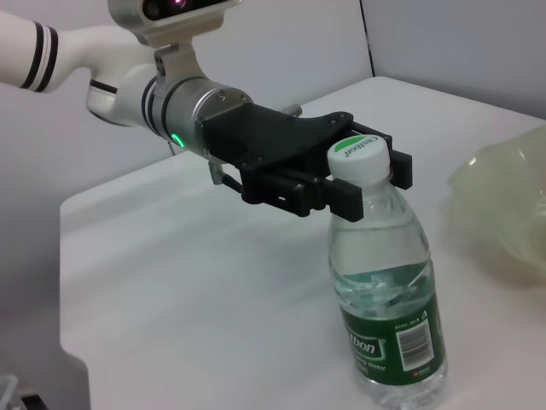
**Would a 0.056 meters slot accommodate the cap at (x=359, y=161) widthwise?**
yep

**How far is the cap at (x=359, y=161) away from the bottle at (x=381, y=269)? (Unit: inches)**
2.5 inches

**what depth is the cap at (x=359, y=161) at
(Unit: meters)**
The depth is 0.271 meters.

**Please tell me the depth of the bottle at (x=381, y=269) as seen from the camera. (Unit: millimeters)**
Maybe 289 millimeters.

